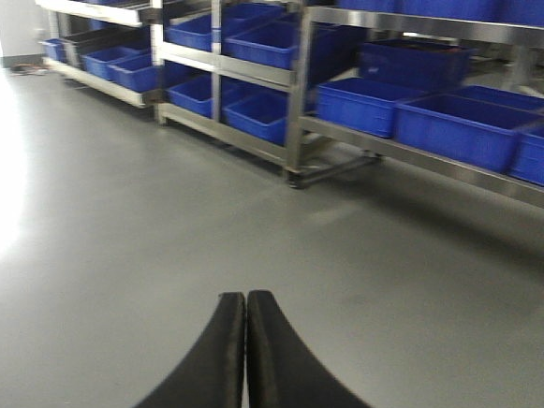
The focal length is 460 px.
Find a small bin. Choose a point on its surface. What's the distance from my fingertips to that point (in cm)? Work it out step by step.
Where the fingertips would meet: at (244, 325), depth ≈ 12.0 cm
Small bin: at (465, 130), depth ≈ 175.9 cm
Ahead = object depth - fingertip depth = 175.9 - 12.0 = 163.9 cm
Right of the fingertips ≈ 83.5 cm
Down from the fingertips ≈ -33.1 cm
Straight-line distance = √(ahead² + right² + down²) = √(163.9² + 83.5² + (-33.1)²) = 186.9 cm
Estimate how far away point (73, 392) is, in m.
1.248
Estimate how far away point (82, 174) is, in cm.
255.4
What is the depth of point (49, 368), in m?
1.323
